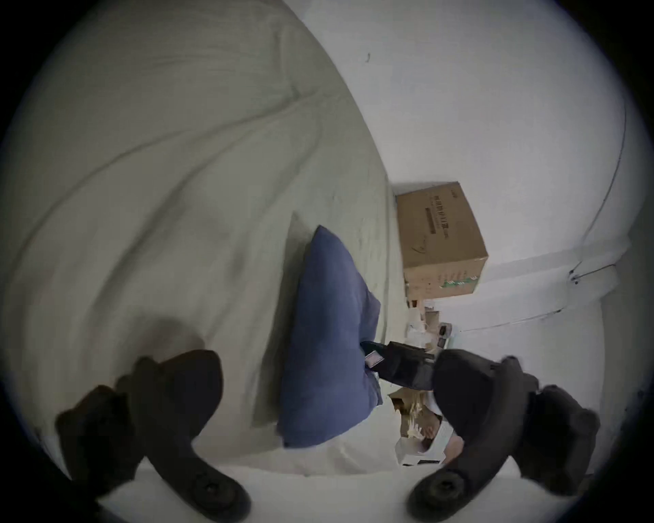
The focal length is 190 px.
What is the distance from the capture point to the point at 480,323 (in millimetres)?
2402

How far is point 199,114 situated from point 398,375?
32.5 centimetres

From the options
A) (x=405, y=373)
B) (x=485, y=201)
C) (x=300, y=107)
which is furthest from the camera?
(x=485, y=201)

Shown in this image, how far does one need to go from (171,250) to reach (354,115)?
0.786 metres

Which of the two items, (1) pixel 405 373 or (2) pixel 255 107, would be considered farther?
(1) pixel 405 373

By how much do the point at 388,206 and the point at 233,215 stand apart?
80.7cm

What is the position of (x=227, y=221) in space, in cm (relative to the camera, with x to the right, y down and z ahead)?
(-7.1, -3.0, 12.5)

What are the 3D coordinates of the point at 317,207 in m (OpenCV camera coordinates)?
(-0.013, -0.072, 0.244)

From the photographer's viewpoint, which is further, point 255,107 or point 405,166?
point 405,166

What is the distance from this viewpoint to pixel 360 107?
77.9 centimetres

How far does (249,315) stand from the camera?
0.438 feet

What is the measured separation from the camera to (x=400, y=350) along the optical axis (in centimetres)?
21.3

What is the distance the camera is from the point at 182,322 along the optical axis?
0.285 feet

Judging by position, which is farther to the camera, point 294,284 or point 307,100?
point 307,100

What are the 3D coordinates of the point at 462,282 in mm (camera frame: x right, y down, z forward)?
(852, 127, 1034)

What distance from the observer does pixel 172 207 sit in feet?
0.287

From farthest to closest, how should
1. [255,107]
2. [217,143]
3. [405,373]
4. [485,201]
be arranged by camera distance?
[485,201] → [405,373] → [255,107] → [217,143]

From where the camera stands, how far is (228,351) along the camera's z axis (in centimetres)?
11.2

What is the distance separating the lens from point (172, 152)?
83mm

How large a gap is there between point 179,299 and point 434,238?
3.759ft

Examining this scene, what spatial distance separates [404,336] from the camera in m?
0.821

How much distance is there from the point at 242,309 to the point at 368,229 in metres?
0.369

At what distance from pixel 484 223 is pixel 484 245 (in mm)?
719
